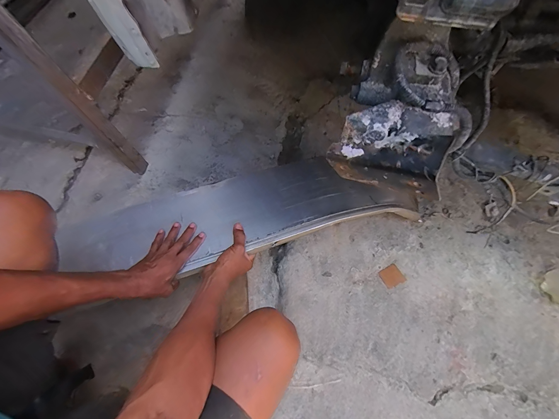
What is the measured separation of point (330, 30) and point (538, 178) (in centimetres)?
80.5

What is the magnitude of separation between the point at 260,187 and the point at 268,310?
0.31m

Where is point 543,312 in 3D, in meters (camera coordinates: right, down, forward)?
(0.661, 0.259, 0.665)

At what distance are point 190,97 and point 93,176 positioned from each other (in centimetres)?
41.2

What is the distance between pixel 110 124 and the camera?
2.252 ft

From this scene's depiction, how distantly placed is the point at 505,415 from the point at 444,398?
0.457 ft

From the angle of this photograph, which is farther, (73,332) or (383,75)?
(73,332)

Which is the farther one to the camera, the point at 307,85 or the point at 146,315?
the point at 307,85

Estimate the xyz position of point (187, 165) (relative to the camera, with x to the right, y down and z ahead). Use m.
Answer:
(-0.291, -0.140, 0.841)

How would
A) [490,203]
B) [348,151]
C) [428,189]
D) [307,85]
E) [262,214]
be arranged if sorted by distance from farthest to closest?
[307,85] → [262,214] → [490,203] → [348,151] → [428,189]

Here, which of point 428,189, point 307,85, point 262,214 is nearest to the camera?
point 428,189

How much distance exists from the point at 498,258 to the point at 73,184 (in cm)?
122.7

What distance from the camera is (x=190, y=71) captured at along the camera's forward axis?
1003 mm

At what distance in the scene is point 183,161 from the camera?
84.5cm

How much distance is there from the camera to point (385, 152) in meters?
0.31

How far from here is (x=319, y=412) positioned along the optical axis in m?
0.60

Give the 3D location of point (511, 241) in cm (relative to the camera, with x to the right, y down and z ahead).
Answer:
(64.9, 9.0, 74.3)

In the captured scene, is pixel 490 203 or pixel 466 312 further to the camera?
pixel 466 312

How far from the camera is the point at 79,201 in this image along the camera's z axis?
77.3 centimetres

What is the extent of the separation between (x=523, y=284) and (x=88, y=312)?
3.626 feet

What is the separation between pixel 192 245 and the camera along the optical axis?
0.56 m

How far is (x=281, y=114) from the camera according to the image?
92.4 centimetres

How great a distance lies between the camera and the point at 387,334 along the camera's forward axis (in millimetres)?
624
